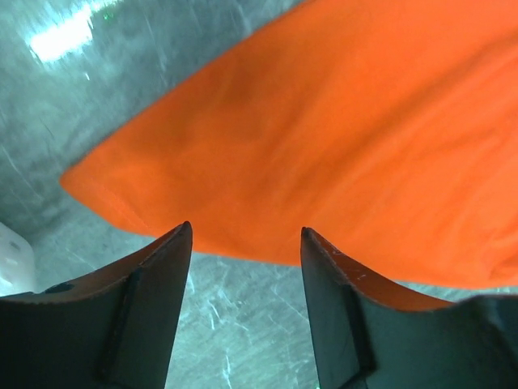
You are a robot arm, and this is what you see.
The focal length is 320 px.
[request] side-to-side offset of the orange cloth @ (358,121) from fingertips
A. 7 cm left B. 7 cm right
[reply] B. 7 cm right
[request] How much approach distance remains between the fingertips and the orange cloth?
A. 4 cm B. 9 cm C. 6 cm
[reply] B. 9 cm
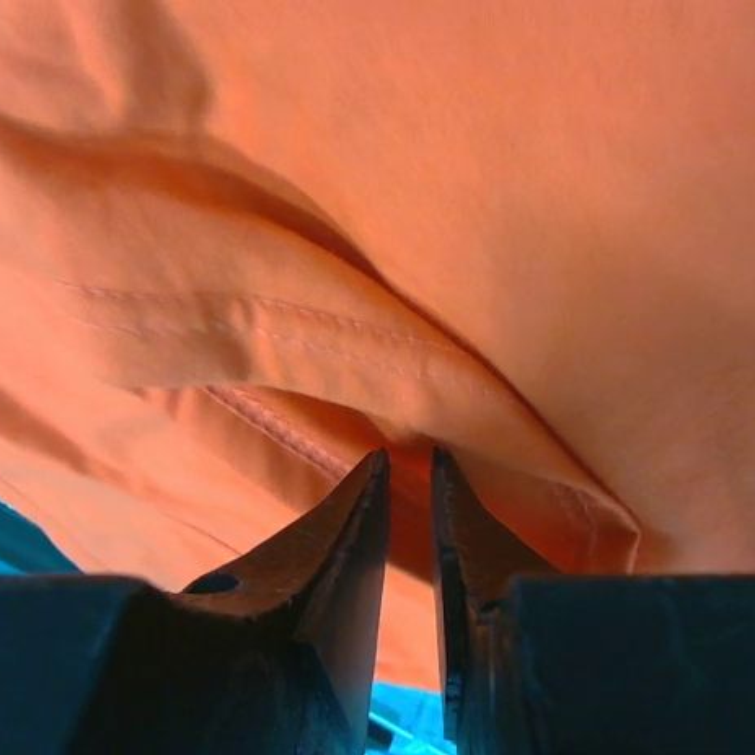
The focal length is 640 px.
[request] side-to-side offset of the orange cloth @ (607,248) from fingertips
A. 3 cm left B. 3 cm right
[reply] B. 3 cm right
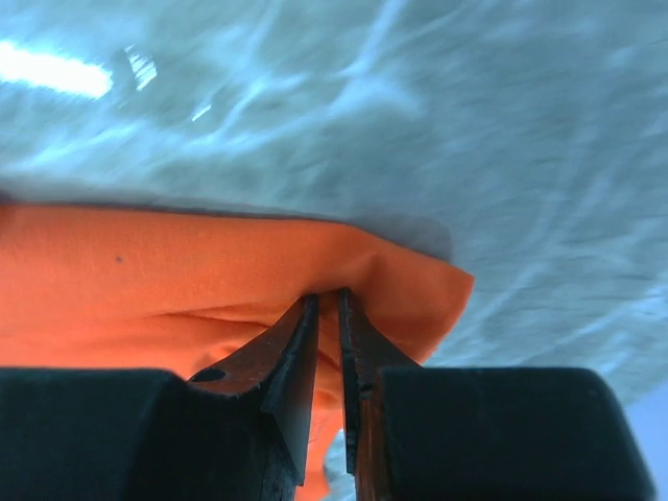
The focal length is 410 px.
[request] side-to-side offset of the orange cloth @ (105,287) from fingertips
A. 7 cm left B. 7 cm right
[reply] A. 7 cm left
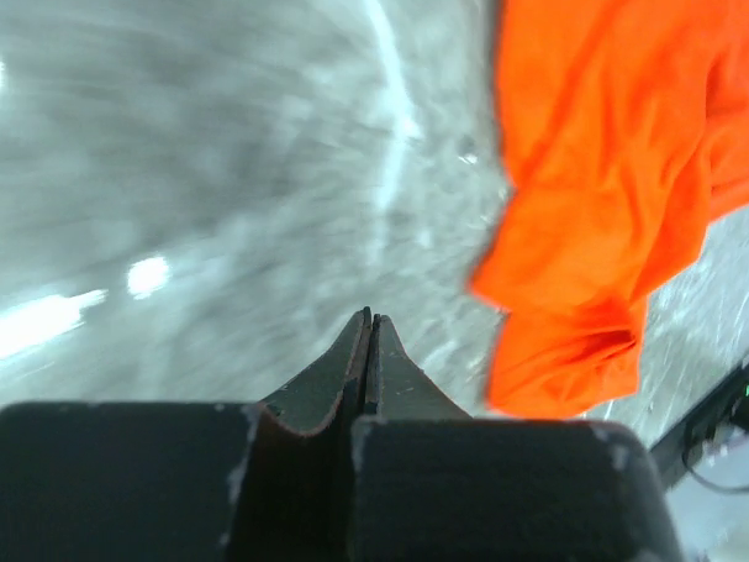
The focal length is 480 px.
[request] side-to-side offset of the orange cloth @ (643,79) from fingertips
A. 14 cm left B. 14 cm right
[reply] B. 14 cm right
